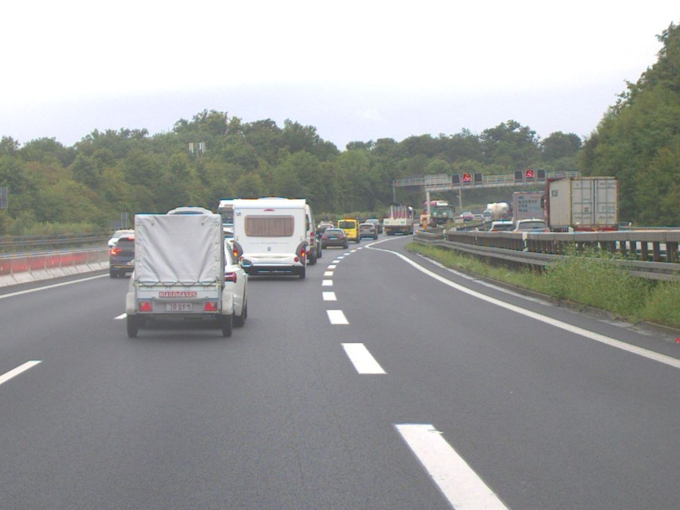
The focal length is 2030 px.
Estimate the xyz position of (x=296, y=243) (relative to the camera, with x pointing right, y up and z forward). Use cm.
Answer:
(-135, 36, 6314)

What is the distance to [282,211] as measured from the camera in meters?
63.1

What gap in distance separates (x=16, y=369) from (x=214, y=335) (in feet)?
22.4

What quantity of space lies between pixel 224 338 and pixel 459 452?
47.8ft

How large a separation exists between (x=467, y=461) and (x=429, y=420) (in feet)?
9.94

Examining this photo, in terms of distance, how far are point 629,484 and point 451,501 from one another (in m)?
1.41

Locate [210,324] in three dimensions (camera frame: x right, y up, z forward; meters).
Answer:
(-1.82, -0.97, 28.60)

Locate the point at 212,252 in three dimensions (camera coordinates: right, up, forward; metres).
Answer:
(-1.80, 0.03, 28.66)

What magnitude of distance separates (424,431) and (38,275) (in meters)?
43.4

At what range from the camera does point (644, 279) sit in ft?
123

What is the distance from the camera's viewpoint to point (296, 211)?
6313cm

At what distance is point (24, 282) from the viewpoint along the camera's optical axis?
55337 millimetres

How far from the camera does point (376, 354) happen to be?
25.3 meters

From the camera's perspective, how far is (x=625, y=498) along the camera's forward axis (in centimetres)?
1187

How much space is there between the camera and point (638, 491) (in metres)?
12.0

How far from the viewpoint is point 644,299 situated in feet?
121

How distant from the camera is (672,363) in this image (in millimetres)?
24076
